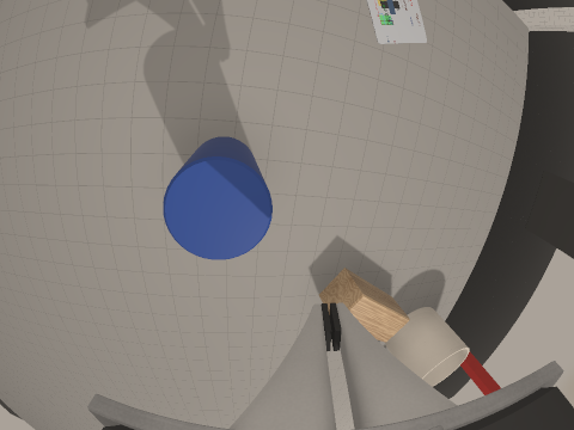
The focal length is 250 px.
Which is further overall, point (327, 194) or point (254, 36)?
point (327, 194)

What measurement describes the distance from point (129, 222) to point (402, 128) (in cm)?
23.7

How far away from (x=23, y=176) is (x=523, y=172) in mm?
2450

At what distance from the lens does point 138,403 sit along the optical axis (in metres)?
0.277

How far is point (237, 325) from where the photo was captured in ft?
0.787

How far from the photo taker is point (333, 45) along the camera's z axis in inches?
6.10

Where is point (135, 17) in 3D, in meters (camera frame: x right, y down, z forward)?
(-0.108, -0.136, 0.117)

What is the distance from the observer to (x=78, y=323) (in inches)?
7.91

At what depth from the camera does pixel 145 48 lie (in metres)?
0.130

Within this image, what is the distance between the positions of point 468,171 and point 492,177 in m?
0.056

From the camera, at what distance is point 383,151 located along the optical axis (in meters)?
0.197

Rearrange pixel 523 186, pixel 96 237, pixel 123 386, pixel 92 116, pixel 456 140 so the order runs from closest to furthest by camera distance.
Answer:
pixel 92 116, pixel 96 237, pixel 456 140, pixel 123 386, pixel 523 186

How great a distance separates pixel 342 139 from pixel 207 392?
0.358 metres

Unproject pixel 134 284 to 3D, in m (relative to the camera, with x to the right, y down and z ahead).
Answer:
(-0.140, 0.063, 0.198)

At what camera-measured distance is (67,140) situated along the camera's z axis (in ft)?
0.455

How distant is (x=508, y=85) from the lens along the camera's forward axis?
0.193 m

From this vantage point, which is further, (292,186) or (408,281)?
(408,281)
